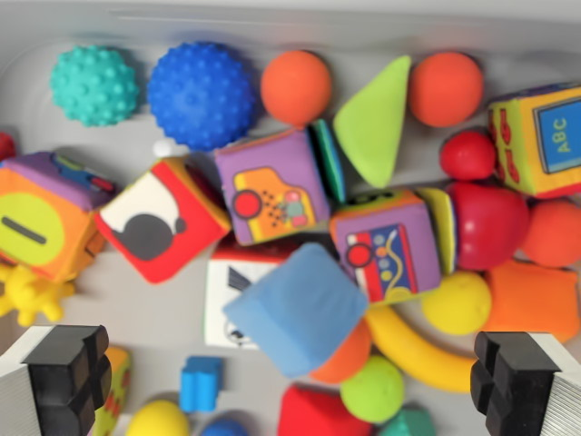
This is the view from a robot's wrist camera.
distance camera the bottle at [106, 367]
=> Not in frame.
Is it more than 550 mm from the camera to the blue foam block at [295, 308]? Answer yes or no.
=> No.
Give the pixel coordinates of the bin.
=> [127, 291]
